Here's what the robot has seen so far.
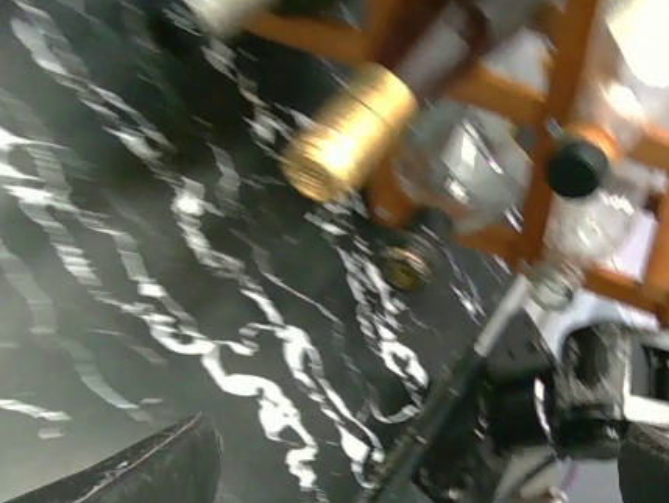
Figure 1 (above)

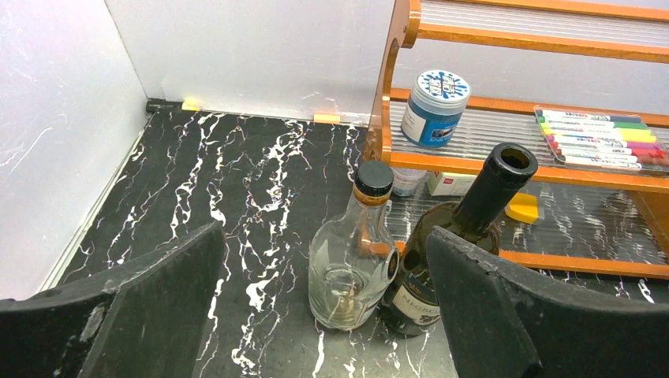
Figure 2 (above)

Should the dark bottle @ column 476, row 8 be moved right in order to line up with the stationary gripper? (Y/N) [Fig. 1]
N
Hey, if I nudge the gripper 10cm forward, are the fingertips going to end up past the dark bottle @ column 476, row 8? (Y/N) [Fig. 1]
N
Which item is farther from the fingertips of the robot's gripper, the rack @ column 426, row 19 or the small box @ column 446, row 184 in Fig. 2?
the small box
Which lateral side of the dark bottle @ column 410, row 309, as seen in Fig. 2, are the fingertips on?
left
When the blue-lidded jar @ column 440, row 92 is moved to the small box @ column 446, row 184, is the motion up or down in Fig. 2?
down
